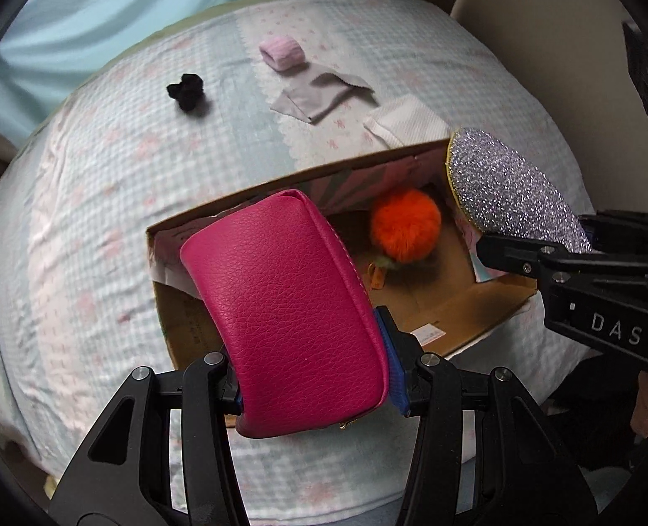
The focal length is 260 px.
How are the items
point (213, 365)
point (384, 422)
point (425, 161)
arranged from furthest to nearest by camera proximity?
1. point (384, 422)
2. point (425, 161)
3. point (213, 365)

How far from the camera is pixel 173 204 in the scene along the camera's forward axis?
0.28m

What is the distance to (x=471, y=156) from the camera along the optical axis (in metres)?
0.11

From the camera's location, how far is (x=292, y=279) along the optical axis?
86 millimetres

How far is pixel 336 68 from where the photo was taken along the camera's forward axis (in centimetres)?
32.1

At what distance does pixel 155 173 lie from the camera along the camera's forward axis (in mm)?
288

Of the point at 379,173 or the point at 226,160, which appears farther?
the point at 226,160

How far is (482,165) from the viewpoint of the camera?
0.10m

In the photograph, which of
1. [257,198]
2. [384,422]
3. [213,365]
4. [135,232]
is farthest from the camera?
[135,232]

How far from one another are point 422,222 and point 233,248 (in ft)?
0.59

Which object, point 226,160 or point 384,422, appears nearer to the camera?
point 384,422

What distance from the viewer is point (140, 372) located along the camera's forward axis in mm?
65

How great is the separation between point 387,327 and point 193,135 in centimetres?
35.5

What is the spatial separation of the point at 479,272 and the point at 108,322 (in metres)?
0.48

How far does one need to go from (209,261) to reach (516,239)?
0.442 ft

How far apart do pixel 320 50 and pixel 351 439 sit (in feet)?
1.89

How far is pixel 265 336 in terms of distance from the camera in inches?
3.08

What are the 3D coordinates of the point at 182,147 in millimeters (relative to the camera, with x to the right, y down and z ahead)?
(-201, -160, 295)

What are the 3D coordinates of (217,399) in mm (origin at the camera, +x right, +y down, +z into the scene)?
(-33, 43, 67)

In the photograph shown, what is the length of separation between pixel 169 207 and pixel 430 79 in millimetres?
453

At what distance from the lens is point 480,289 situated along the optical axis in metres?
0.24

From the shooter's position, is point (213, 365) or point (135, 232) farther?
point (135, 232)

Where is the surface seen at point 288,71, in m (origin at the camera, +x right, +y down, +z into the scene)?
(-0.056, -0.298, 0.316)
